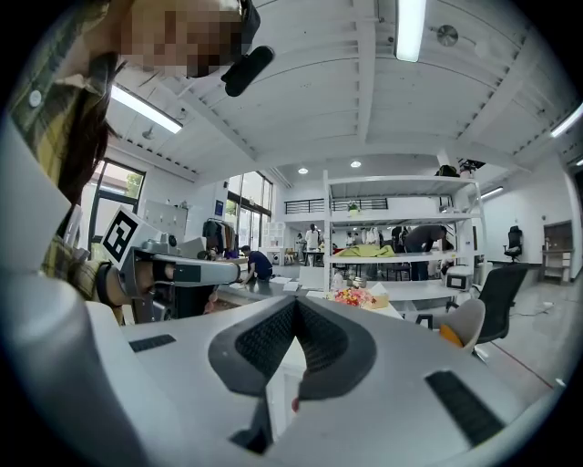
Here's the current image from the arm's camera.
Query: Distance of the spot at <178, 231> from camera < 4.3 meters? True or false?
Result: True
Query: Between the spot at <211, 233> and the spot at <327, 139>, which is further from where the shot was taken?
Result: spot at <211, 233>
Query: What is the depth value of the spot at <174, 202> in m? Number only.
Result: 2.6
